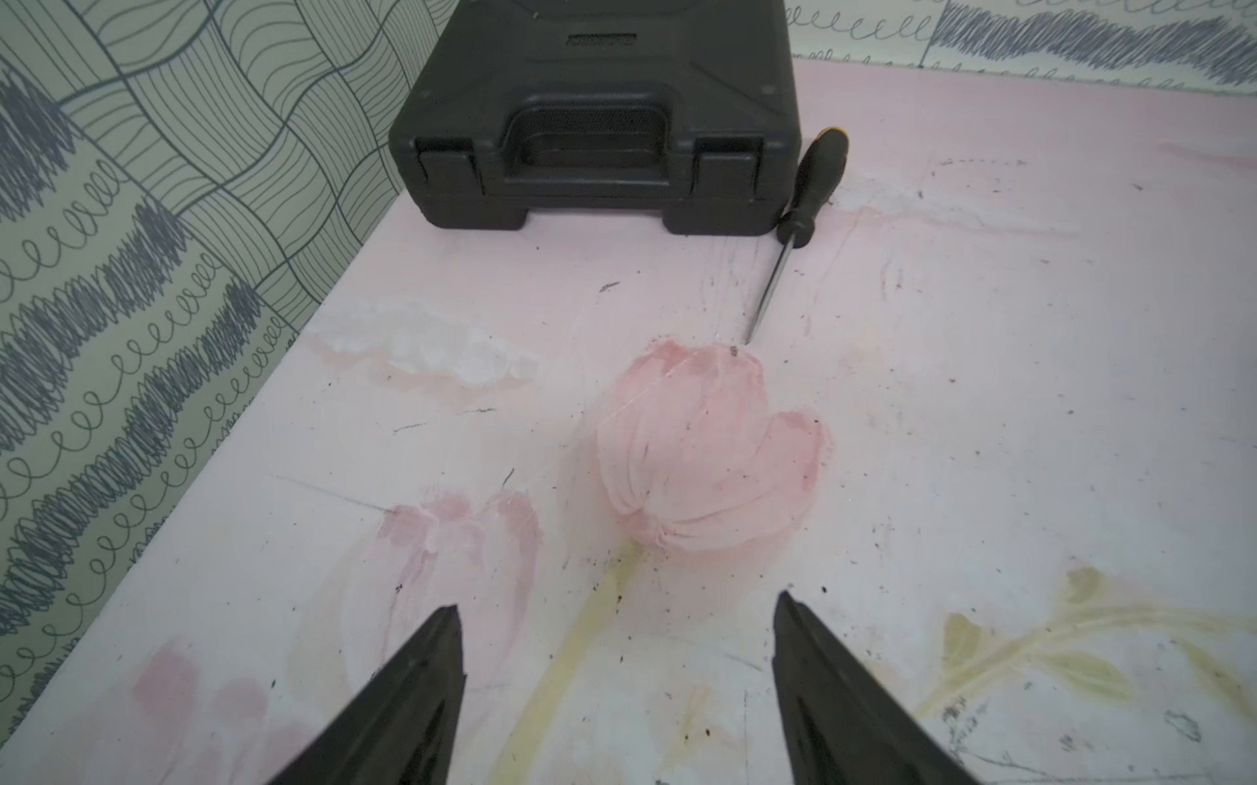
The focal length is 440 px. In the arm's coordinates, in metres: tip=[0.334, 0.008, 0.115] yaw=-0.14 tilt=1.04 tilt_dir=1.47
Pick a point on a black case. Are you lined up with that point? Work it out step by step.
Black case: pixel (630, 104)
Where the gripper would land if lowered straight down: (636, 655)
Offset right in the image ≈ 0.007 m
Offset up in the image ≈ 0.246 m
Image right, in the arm's axes = (cos(yaw), sin(yaw)) = (cos(-0.14), sin(-0.14)) = (0.990, -0.140)
Image up, in the arm's axes = (-sin(yaw), cos(yaw)) = (0.140, 0.990)
Move = offset right × image right + offset up × image up = 0.007 × (0.990, -0.140) + 0.246 × (0.140, 0.990) = (0.041, 0.243) m
Goal = tip + move = (0.334, 0.008) + (0.041, 0.243) = (0.375, 0.251) m
Length of the move = √(0.041² + 0.243²) = 0.246 m
Lined up (within 0.02 m)? 0.246 ≥ 0.02, so no
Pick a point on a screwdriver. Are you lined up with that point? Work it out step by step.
Screwdriver: pixel (822, 165)
Where the gripper would land if lowered straight down: (636, 655)
Offset right in the image ≈ 0.123 m
Offset up in the image ≈ 0.240 m
Image right, in the arm's axes = (cos(yaw), sin(yaw)) = (cos(-0.14), sin(-0.14)) = (0.990, -0.140)
Image up, in the arm's axes = (-sin(yaw), cos(yaw)) = (0.140, 0.990)
Move = offset right × image right + offset up × image up = 0.123 × (0.990, -0.140) + 0.240 × (0.140, 0.990) = (0.155, 0.220) m
Goal = tip + move = (0.334, 0.008) + (0.155, 0.220) = (0.489, 0.228) m
Length of the move = √(0.155² + 0.220²) = 0.269 m
Lined up (within 0.02 m)? 0.269 ≥ 0.02, so no
